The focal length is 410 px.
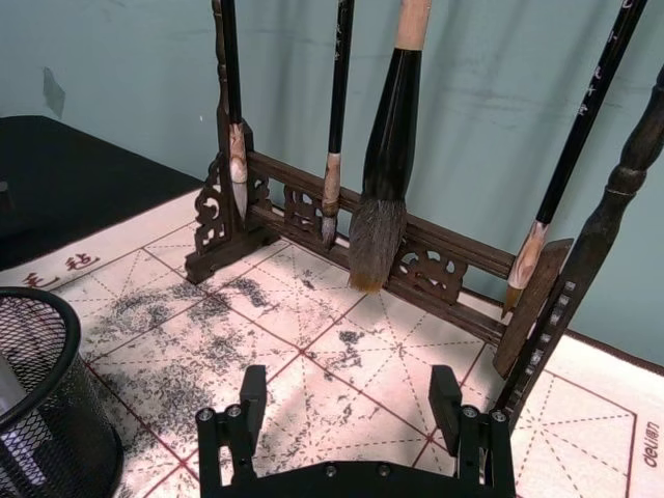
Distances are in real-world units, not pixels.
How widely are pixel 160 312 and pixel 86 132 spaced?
0.456m

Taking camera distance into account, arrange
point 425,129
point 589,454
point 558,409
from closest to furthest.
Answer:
point 589,454 < point 558,409 < point 425,129

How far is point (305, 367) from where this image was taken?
27.8 cm

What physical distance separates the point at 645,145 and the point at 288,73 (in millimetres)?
301

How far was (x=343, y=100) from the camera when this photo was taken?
0.225 m

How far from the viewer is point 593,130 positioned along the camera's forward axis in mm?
267

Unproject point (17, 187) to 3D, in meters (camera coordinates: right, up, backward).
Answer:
(-0.358, 0.071, -0.463)

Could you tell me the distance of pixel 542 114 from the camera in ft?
0.919

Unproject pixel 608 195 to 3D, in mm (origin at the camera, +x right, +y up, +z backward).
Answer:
(119, 23, -172)

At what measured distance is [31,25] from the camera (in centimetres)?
58.0

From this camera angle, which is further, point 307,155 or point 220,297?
point 307,155

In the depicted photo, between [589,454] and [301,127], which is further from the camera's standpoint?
[301,127]

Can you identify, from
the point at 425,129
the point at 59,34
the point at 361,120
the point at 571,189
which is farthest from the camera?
the point at 59,34

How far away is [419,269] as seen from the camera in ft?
0.834

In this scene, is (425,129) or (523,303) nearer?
(523,303)

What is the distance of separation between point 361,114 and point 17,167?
1.455 ft

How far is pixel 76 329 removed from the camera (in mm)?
171

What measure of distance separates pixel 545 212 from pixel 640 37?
14.7cm

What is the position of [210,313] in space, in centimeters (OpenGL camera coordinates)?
(-9.2, -5.0, -31.5)

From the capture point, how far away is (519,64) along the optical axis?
0.902 ft

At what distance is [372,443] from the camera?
0.774 ft

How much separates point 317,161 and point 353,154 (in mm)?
43

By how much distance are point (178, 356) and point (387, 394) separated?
143mm
